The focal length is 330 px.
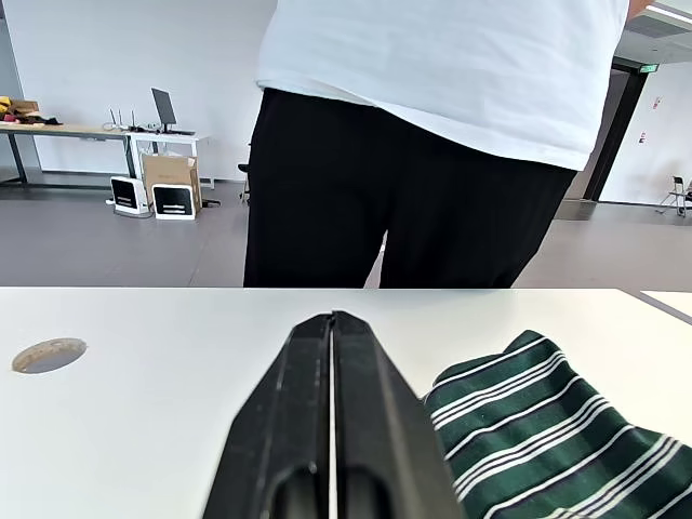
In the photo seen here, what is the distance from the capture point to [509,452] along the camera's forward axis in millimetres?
213

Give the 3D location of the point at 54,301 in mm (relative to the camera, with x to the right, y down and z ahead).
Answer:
(-302, 21, 341)

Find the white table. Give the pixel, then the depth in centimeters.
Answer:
(131, 433), 22.0 centimeters

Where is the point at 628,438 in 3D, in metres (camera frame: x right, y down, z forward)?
(0.184, 0.102, 0.211)

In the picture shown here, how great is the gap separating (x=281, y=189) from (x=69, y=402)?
283 mm

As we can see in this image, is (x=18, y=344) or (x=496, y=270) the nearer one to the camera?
(x=18, y=344)

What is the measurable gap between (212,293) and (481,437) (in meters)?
0.305

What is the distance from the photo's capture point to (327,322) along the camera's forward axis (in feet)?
0.279

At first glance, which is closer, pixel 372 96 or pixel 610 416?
pixel 610 416

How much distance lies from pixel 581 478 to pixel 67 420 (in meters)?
0.336

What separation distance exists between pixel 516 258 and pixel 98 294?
526mm

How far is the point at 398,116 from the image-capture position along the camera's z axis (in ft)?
1.077

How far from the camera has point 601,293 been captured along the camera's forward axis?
0.487 meters

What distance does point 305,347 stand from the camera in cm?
7.3

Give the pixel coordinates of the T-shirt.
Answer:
(541, 433)

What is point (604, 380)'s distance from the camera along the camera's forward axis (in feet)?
1.016

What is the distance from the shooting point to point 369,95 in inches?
12.65

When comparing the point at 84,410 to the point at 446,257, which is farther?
the point at 446,257

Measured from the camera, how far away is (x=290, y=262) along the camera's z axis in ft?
1.456
